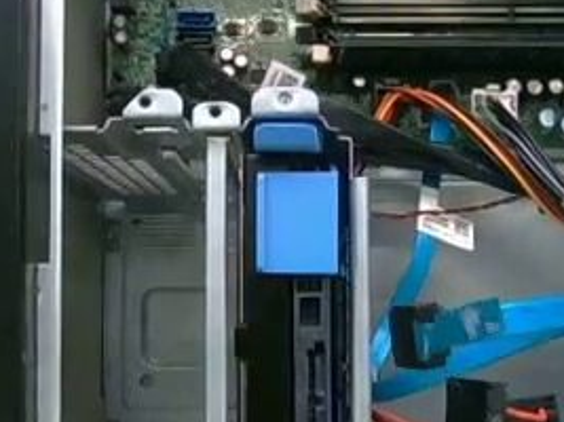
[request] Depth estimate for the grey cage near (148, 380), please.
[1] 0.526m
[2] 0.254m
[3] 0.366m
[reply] [3] 0.366m
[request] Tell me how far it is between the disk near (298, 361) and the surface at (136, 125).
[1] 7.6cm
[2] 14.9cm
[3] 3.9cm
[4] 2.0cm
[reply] [1] 7.6cm
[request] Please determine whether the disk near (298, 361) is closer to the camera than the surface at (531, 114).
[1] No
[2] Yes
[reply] [2] Yes
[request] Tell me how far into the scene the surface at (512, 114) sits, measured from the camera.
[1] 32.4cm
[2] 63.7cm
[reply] [1] 32.4cm
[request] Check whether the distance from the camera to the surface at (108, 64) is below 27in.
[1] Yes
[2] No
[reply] [1] Yes
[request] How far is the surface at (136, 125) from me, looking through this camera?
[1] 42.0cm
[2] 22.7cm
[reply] [2] 22.7cm
